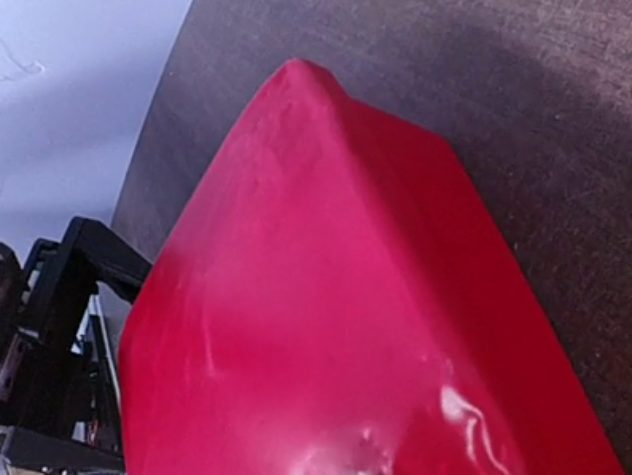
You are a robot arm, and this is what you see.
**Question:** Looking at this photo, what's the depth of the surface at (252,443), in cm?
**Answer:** 14.2 centimetres.

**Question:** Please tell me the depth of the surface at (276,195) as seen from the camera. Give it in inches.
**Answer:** 6.4 inches.

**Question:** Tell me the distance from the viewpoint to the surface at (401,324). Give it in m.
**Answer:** 0.110 metres.

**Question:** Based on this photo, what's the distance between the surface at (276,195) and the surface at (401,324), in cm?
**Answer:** 6.8 centimetres.

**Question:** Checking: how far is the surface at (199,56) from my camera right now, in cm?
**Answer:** 45.4 centimetres.

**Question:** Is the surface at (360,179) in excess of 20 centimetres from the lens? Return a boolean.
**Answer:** False

